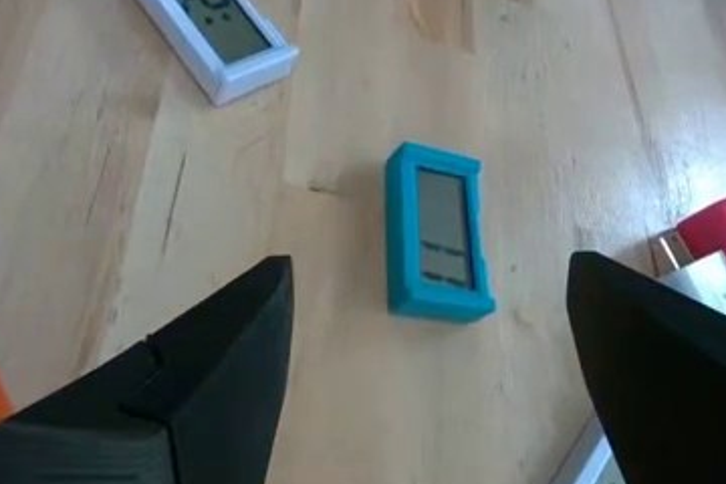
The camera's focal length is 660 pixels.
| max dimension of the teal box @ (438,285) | 6 cm |
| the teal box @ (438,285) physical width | 4 cm |
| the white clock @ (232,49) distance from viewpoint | 24 cm |
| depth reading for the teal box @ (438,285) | 23 cm |
